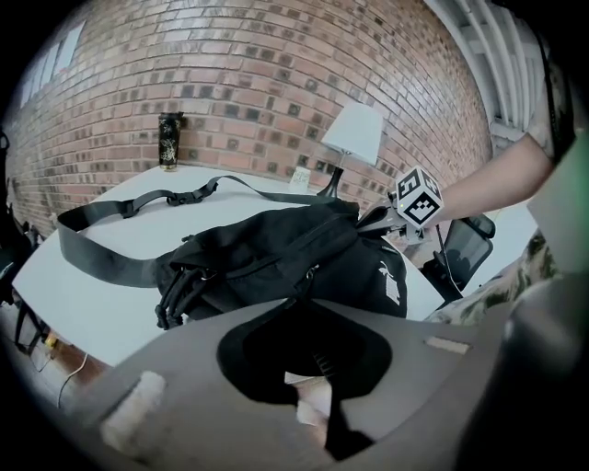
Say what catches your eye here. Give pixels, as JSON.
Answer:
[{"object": "dark can", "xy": [167, 141]}, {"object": "brick wall", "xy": [259, 84]}]

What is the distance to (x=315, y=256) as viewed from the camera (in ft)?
0.484

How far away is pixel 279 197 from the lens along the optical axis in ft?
1.236

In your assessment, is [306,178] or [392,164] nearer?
[306,178]

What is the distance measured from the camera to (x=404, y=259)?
31.3 cm

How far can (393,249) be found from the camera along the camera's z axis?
0.267m

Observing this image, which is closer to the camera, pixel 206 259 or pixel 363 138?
pixel 206 259

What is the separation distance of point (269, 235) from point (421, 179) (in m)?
0.256

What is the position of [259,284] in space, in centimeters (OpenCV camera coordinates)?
(-3.3, 4.7, 11.9)

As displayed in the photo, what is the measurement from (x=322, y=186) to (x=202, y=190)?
514 millimetres

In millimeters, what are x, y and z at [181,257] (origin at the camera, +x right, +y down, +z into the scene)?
(-98, 21, 98)

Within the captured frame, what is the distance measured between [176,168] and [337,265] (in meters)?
0.594

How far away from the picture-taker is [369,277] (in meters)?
0.153

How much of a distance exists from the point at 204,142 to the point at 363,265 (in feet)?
2.049

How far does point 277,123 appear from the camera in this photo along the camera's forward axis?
1.442ft

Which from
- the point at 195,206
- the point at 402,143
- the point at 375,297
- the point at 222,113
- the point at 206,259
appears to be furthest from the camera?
the point at 402,143

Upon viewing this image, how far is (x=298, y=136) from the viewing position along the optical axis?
48.4 cm

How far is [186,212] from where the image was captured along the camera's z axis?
8.36 inches
